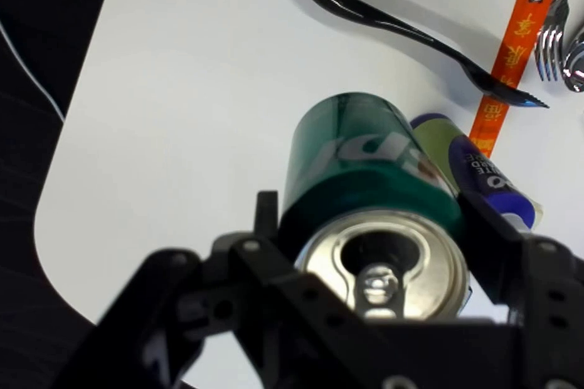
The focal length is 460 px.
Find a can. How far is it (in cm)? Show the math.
Pixel: (371, 230)
Edge pixels: (283, 205), (458, 205)
Apparent size = 458 - 283 = 175 px
Actual size ≈ 5.5 cm
Distance = focal length · actual size / apparent size = 460 · 5.5 / 175 = 14.5 cm
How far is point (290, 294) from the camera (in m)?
0.09
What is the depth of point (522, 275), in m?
0.10
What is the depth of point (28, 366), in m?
1.50
